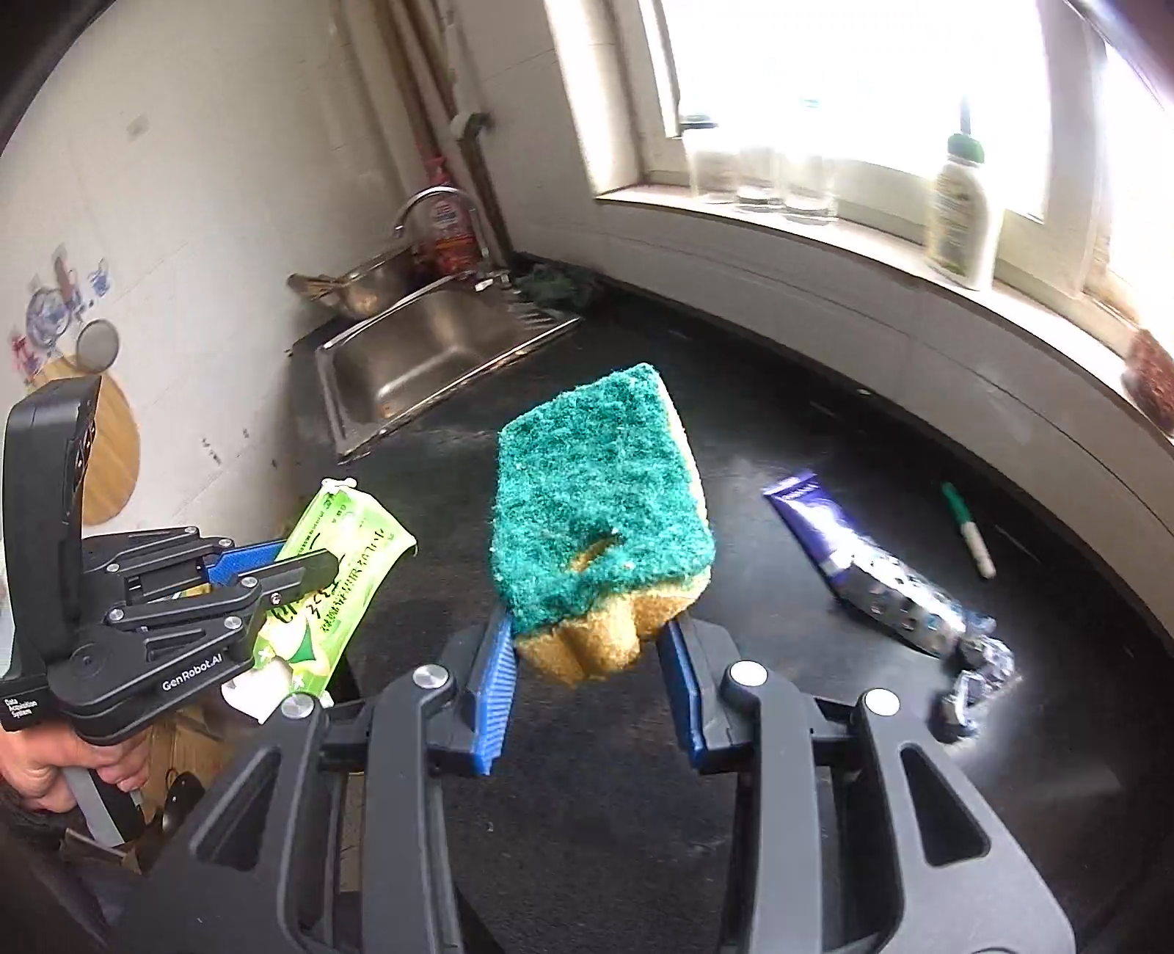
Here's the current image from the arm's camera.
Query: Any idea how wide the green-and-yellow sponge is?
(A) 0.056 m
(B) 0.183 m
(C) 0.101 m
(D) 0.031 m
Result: A
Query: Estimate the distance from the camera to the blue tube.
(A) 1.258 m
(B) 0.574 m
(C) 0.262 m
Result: C
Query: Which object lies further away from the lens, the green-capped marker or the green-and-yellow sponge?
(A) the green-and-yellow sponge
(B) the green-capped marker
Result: B
